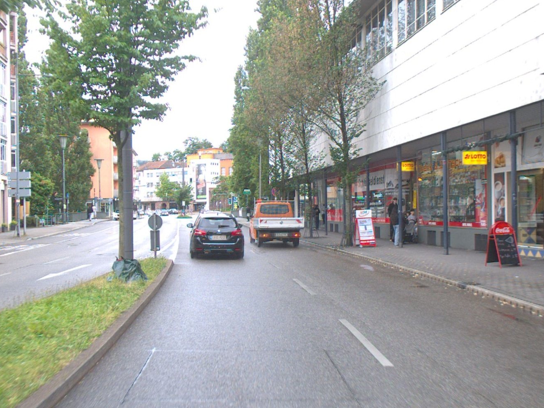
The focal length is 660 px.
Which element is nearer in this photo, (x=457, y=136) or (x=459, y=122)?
(x=459, y=122)

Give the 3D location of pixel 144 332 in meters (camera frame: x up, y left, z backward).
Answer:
(-1.55, 1.62, -8.44)

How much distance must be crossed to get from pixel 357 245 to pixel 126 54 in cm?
1663

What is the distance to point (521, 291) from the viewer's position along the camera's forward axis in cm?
1224

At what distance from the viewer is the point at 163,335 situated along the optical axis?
8.30 m

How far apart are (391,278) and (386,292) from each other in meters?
2.76

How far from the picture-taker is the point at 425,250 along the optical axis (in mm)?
23014

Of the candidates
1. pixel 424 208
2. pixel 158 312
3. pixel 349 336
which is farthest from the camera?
pixel 424 208

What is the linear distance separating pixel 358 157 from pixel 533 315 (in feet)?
60.5

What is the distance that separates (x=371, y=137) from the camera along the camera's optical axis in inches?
1145

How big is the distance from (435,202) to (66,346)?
70.6 feet

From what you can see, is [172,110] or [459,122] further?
[459,122]

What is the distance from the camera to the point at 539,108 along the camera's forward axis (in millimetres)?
16855

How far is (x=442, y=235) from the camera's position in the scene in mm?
25733

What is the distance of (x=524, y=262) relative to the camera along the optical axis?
17.1 m

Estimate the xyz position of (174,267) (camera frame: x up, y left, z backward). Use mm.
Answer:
(-1671, 2689, -18394)

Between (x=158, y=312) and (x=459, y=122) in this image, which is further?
(x=459, y=122)

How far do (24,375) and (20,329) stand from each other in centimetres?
194

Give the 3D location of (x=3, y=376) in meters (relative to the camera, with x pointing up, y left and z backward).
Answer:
(-1.31, 2.14, -5.27)

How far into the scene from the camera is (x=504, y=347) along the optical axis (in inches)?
306

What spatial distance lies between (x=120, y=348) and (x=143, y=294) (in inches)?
154

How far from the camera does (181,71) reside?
13047mm

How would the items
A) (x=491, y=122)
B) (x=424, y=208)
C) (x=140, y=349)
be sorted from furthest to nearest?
(x=424, y=208)
(x=491, y=122)
(x=140, y=349)
